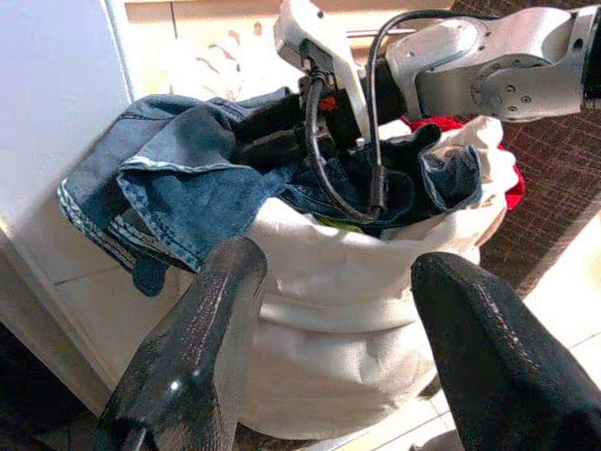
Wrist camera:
Q: Camera-to-jeans near 170,179 range?
Options: 52.2 centimetres | 13.1 centimetres | 26.1 centimetres
A: 26.1 centimetres
Q: What's the distance to pixel 225,243 from the camera position?
Options: 9.5 centimetres | 5.8 centimetres
A: 9.5 centimetres
Q: Find the distance between pixel 497,84 and the camera.
Options: 23.2 centimetres | 100.6 centimetres | 48.3 centimetres
A: 23.2 centimetres
Q: Depth check: is pixel 239,251 in front of pixel 108,114 from the camera's point of view?
Options: Yes | No
A: Yes
Q: How far would I have to move to get from the jeans near 170,179 to pixel 497,84 in a straight line?
Options: 14.1 centimetres | 21.9 centimetres
A: 21.9 centimetres
Q: Report the depth value at pixel 25,236.
Options: 87.1 centimetres | 140.5 centimetres | 33.5 centimetres | 54.0 centimetres
A: 33.5 centimetres
Q: distance camera pixel 53,87
Options: 9.8 centimetres | 26.2 centimetres | 42.7 centimetres | 16.0 centimetres
A: 26.2 centimetres
